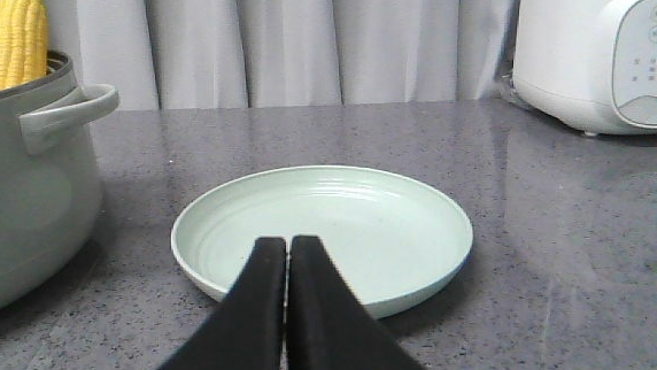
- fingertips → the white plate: 287 millimetres
